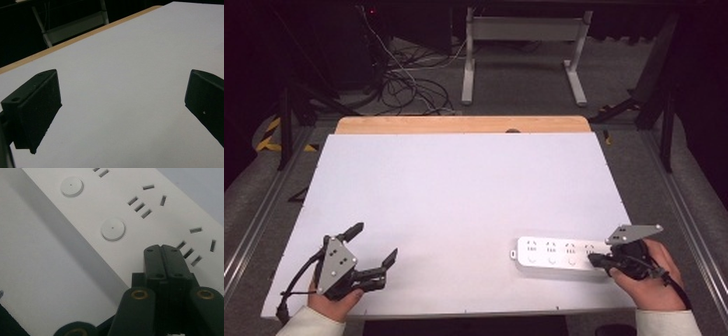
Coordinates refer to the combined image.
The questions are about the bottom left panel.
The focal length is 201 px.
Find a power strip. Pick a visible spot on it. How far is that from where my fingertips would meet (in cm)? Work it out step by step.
Where the fingertips would meet: at (154, 264), depth ≈ 11.2 cm
Power strip: at (128, 197), depth ≈ 13.0 cm
Forward = object depth - fingertip depth = 13.0 - 11.2 = 1.8 cm
Right of the fingertips ≈ -1.5 cm
Down from the fingertips ≈ -4.2 cm
Distance = √(forward² + right² + down²) = √(1.8² + (-1.5)² + (-4.2)²) = 4.8 cm
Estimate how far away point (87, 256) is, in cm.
15.2
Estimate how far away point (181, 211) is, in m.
0.126
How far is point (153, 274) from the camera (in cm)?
7.8
